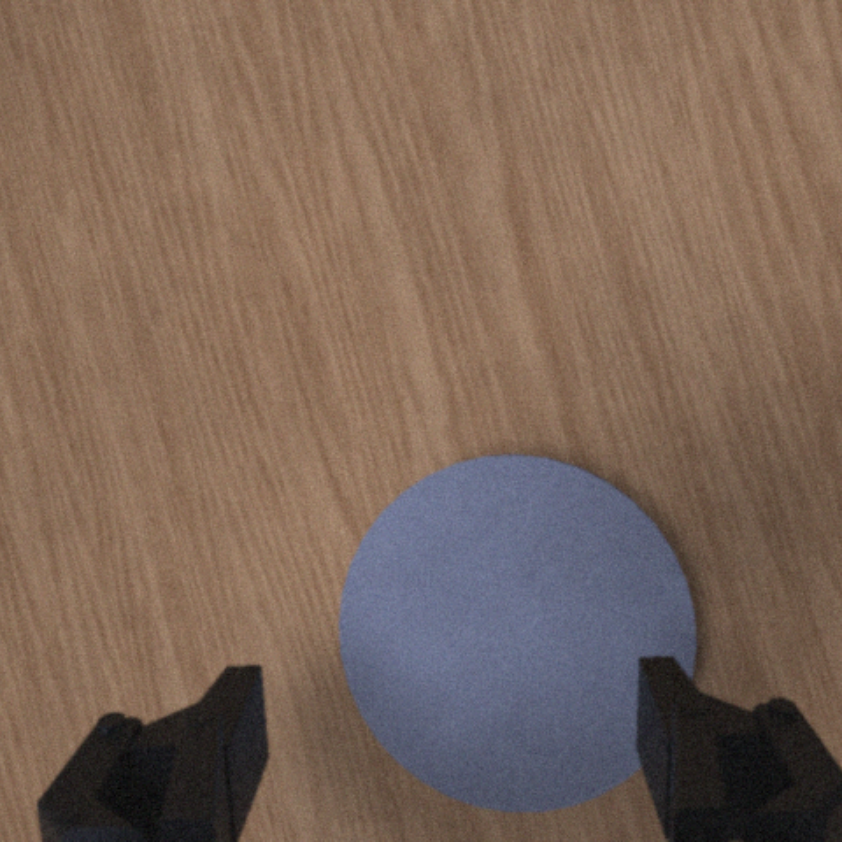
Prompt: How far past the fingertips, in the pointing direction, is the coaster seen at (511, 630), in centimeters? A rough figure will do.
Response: 7 cm along the approach axis.

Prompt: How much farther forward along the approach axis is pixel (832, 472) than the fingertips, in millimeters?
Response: About 73 mm.

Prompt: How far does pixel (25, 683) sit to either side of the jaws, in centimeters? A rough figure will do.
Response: Close to 13 cm to the left.

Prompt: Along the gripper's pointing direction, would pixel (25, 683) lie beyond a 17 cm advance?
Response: Nope.

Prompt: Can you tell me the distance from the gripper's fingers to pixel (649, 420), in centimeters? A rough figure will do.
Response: roughly 11 cm

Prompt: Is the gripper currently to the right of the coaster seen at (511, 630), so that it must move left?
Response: Nope.

